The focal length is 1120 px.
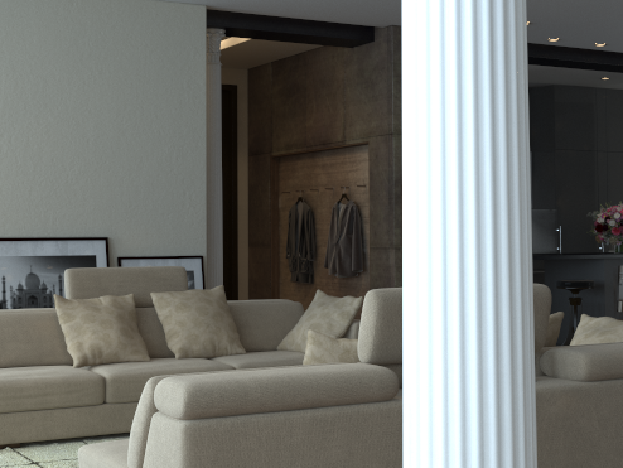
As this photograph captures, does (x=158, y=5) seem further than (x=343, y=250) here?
No

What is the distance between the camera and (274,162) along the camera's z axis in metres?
11.9

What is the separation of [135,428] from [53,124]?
5.13m

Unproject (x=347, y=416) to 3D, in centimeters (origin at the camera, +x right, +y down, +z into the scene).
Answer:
(11, 58, 356)

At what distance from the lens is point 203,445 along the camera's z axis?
3317mm

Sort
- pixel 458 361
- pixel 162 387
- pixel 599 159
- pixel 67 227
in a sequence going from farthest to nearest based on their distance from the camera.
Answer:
1. pixel 599 159
2. pixel 67 227
3. pixel 162 387
4. pixel 458 361

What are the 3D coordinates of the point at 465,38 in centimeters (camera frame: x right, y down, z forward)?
(20, -25, 143)

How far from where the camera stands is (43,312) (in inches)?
266

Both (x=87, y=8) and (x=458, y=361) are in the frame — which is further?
(x=87, y=8)

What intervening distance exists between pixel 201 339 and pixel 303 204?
4542 mm

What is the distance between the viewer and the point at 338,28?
988cm

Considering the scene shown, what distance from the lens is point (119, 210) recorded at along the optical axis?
28.2 feet

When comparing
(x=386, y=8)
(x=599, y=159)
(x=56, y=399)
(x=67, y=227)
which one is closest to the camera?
(x=56, y=399)

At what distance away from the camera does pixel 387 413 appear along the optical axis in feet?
11.9

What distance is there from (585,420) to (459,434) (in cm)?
276

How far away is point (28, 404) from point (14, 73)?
10.1 ft

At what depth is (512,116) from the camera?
145cm

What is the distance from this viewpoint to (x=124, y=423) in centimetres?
629

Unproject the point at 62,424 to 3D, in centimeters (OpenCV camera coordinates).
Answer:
(-134, 103, 613)

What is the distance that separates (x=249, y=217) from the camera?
1234 centimetres

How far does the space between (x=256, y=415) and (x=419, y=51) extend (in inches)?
83.7

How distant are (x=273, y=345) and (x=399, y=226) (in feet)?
9.23

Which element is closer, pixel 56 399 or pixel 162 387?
pixel 162 387
